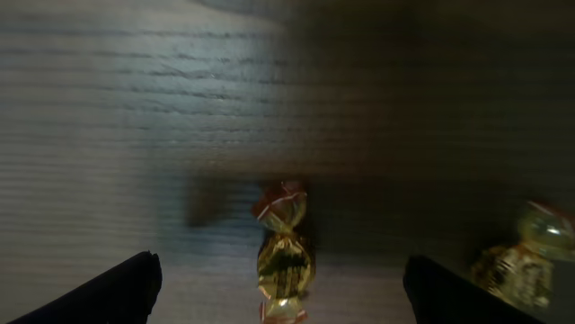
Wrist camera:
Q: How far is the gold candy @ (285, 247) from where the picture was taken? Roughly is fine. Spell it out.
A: Four inches.
